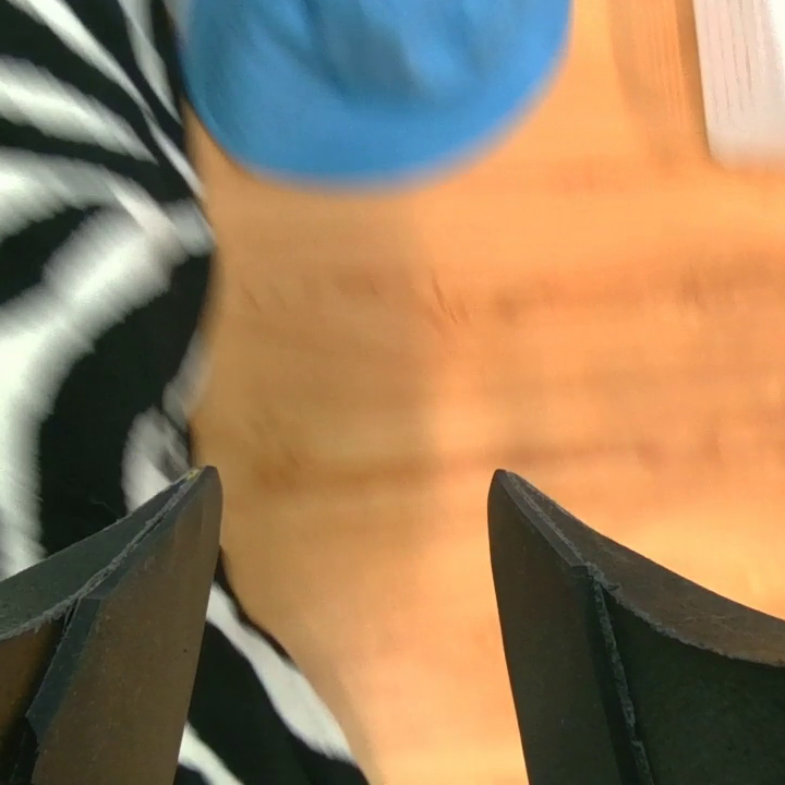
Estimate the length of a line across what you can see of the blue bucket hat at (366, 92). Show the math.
True size ≈ 22.0 cm
Opposite edges: (188, 92), (538, 92)
Apparent size = 538 − 188 = 350 px
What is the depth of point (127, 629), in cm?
9.0
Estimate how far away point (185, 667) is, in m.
0.12
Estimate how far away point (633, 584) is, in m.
0.09
